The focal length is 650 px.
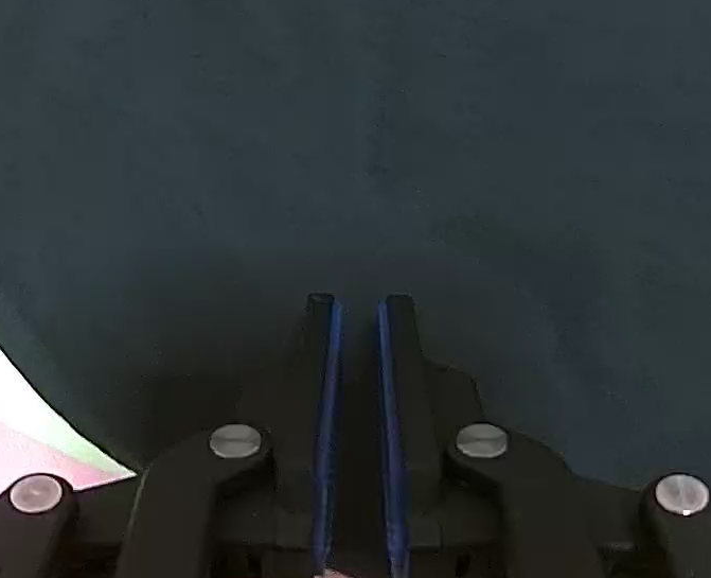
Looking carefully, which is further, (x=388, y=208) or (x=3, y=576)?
(x=388, y=208)

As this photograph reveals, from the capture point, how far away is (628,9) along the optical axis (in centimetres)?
13.5

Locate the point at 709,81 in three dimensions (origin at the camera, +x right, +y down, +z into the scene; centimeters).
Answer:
(8.5, -4.6, 13.4)

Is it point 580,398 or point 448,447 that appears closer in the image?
point 448,447

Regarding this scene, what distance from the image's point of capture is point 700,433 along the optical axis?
132 millimetres

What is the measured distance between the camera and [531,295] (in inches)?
5.30

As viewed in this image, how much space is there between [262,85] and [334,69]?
16 mm

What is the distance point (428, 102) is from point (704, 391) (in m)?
0.091

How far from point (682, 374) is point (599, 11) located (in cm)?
8.6

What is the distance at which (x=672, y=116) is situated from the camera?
13.5 cm

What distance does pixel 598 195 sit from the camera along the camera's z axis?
0.135 meters

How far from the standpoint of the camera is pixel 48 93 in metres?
0.142

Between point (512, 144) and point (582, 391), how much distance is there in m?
0.055

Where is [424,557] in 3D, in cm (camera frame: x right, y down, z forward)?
(0.8, 3.2, 7.2)

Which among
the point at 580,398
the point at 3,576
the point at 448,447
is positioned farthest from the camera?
the point at 580,398

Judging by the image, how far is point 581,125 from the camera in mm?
135

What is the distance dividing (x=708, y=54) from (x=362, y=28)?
85 mm

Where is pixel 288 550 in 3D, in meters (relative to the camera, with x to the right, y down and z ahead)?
(-0.008, 0.031, 0.072)

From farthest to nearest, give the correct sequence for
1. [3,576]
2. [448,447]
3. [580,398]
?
[580,398]
[448,447]
[3,576]

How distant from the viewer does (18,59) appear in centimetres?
14.3

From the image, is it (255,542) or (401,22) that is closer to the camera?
(255,542)

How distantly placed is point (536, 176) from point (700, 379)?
2.39 inches

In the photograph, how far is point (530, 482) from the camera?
0.243 ft
